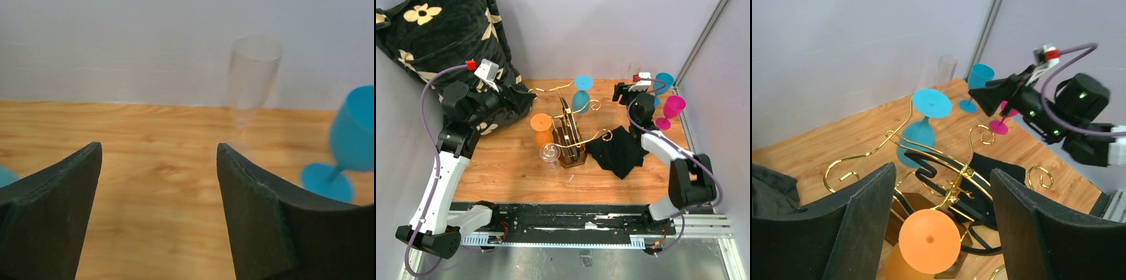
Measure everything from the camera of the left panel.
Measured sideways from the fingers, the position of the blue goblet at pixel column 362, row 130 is 20.4 cm right.
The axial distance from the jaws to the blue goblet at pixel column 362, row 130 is 8.0 cm.
